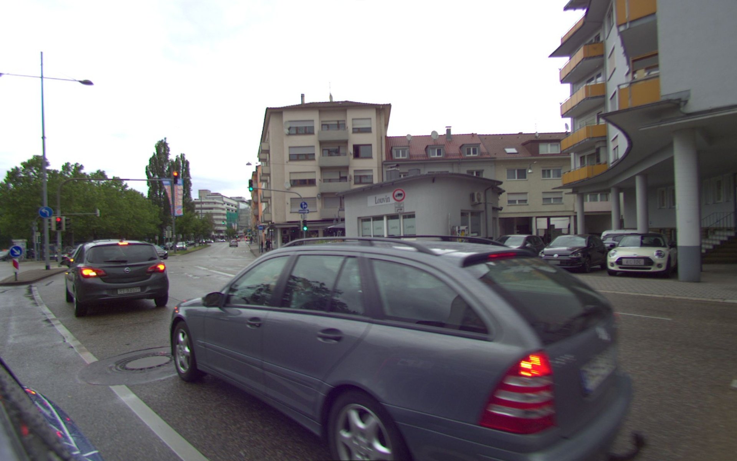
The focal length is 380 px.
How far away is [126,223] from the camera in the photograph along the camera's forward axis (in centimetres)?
7457

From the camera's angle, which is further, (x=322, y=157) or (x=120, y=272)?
(x=322, y=157)

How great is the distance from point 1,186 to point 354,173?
143ft

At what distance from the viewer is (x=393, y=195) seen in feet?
56.8

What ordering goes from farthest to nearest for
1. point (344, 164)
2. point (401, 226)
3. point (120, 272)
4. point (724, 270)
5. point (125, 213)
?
point (125, 213), point (344, 164), point (401, 226), point (724, 270), point (120, 272)

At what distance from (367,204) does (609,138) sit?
1759cm

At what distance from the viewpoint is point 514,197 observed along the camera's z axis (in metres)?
43.8

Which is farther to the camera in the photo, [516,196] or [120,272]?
[516,196]

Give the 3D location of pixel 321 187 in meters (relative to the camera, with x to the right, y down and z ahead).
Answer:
(-4.60, -4.52, 42.86)

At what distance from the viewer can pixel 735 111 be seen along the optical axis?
9.40 meters

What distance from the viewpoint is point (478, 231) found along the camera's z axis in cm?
2088

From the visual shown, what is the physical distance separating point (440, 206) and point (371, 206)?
507cm

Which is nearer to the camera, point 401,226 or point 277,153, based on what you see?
point 401,226

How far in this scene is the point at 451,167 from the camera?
144ft

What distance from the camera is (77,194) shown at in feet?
195

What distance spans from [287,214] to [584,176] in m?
29.3

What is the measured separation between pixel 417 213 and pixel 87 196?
58605 mm

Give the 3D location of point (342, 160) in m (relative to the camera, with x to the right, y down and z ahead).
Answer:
(-2.26, -7.45, 42.90)

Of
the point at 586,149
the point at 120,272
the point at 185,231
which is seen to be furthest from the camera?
the point at 185,231

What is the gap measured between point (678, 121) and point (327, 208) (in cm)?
3607

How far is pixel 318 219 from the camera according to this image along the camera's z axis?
43.4m

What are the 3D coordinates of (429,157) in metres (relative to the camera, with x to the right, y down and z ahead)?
(7.77, -8.09, 44.70)

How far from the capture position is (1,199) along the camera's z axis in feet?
152
